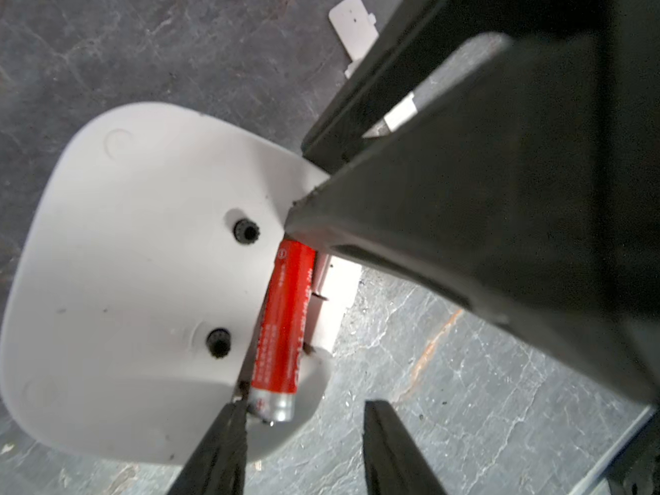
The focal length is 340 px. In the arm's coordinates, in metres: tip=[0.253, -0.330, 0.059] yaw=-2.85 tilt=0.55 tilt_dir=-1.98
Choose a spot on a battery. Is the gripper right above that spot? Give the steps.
Battery: pixel (282, 322)
Going straight down, the gripper lands at: (293, 419)
Gap right in the image ≈ -0.003 m
Gap up in the image ≈ 0.027 m
Image right, in the arm's axes = (cos(yaw), sin(yaw)) = (cos(-2.85), sin(-2.85)) = (-0.958, -0.287)
Image up, in the arm's axes = (-sin(yaw), cos(yaw)) = (0.287, -0.958)
Move = gap right · image right + gap up · image up = -0.003 · (-0.958, -0.287) + 0.027 · (0.287, -0.958) = (0.011, -0.025) m
Goal = tip + move = (0.253, -0.330) + (0.011, -0.025) = (0.264, -0.355) m
Distance to move = √(0.011² + (-0.025)²) = 0.027 m
Lined up (within 0.02 m)? 0.027 ≥ 0.02, so no
